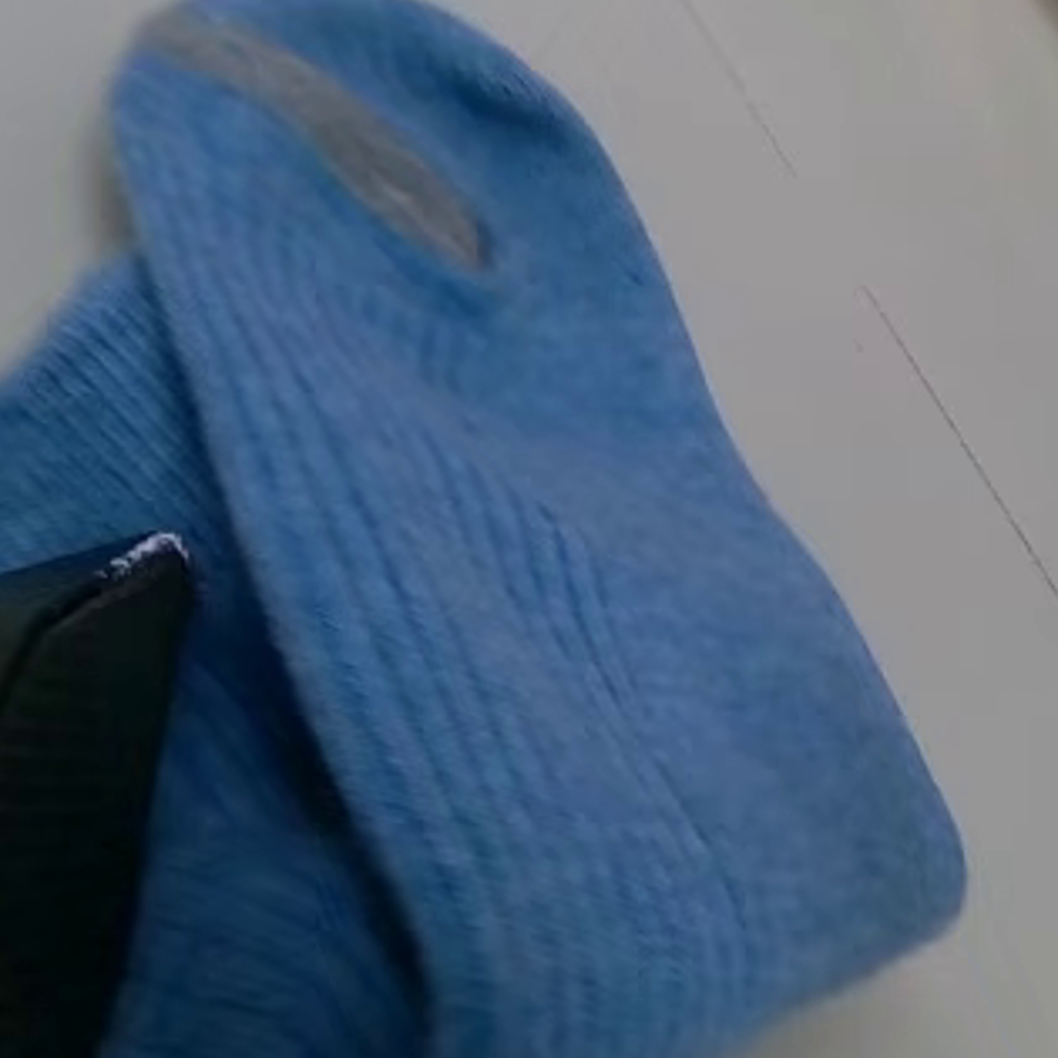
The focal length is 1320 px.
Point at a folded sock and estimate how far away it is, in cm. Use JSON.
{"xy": [465, 747], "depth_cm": 8.5}
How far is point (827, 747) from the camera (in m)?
0.12
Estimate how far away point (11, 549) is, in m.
0.10
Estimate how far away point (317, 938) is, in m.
0.08
